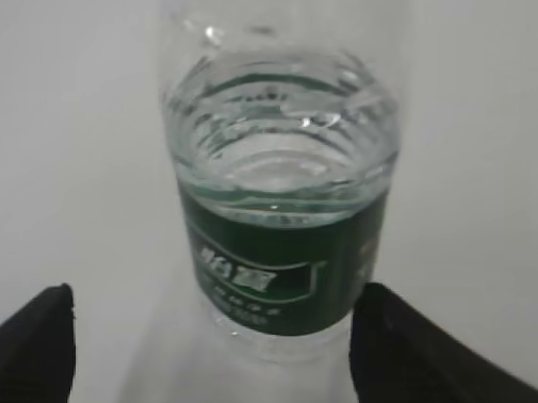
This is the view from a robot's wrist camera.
In which direction and by how much should the end effector translate sideways to align with the bottle?
=> About 4.6 cm to the right.
Advance the TCP 40 cm along its approach direction: would it remain short of the bottle?
=> no
